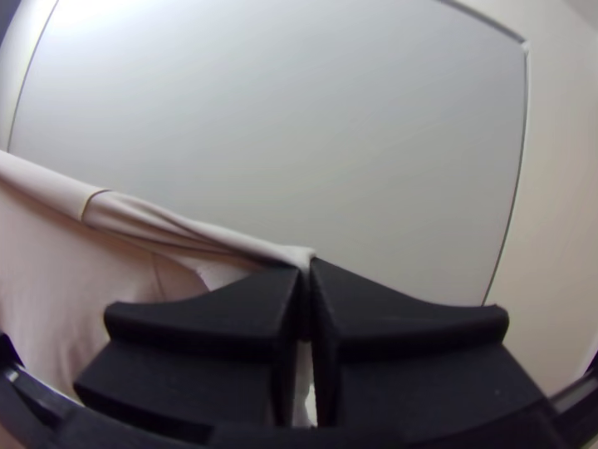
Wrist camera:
(1) From where this photo was taken, how far away is the spot at pixel (265, 27)?
[1] 110 cm
[2] 58 cm
Solution: [2] 58 cm
(2) Estimate how far from the lens the spot at pixel (178, 97) is.
[1] 31 cm
[2] 60 cm
Solution: [2] 60 cm
(3) Using depth, how far is the spot at pixel (191, 144) from the spot at pixel (265, 27)?
[1] 20 cm
[2] 34 cm
[3] 11 cm
Solution: [2] 34 cm
(4) Guess how far the spot at pixel (360, 180) is from the lens.
[1] 17 cm
[2] 67 cm
[3] 34 cm
Solution: [2] 67 cm
(5) what is distance between the spot at pixel (103, 15) and the spot at pixel (178, 97)
[1] 44 cm
[2] 76 cm
Solution: [1] 44 cm
